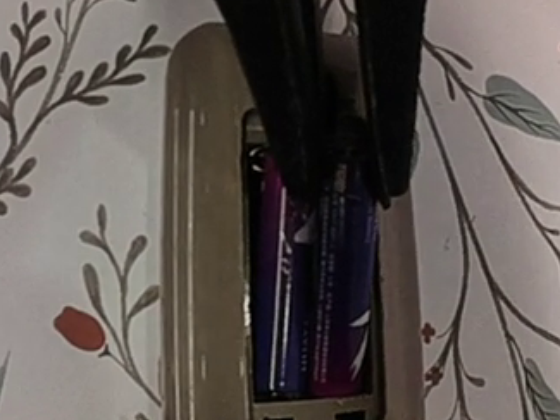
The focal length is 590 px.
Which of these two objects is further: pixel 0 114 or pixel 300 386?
pixel 0 114

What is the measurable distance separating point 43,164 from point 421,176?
3.28 inches

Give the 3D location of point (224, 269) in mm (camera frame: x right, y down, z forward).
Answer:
(-9, 10, 96)

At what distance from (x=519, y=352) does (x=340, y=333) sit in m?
0.059

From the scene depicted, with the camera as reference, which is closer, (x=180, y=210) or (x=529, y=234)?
(x=180, y=210)

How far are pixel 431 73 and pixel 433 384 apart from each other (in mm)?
74

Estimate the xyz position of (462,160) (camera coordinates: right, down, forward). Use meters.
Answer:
(0.044, -0.011, 0.136)

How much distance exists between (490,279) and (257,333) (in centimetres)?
6.4

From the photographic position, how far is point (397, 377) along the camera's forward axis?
98 mm

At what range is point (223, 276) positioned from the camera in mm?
96

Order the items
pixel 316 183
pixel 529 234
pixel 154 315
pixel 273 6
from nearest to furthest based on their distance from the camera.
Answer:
pixel 273 6 → pixel 316 183 → pixel 154 315 → pixel 529 234

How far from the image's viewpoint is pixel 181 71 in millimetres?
108

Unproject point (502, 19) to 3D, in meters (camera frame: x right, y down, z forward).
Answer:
(0.062, -0.052, 0.149)

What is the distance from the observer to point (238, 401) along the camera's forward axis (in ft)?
0.296

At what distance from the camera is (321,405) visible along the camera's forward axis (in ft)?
0.302

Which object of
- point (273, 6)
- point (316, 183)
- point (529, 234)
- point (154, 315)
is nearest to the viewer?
point (273, 6)

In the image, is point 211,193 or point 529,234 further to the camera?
point 529,234

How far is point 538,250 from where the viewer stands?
0.442 feet

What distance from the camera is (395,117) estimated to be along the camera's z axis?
7.9 centimetres

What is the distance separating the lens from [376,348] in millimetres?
97

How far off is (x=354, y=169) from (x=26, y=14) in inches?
3.34

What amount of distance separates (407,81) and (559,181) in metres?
0.086

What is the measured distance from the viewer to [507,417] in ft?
0.405
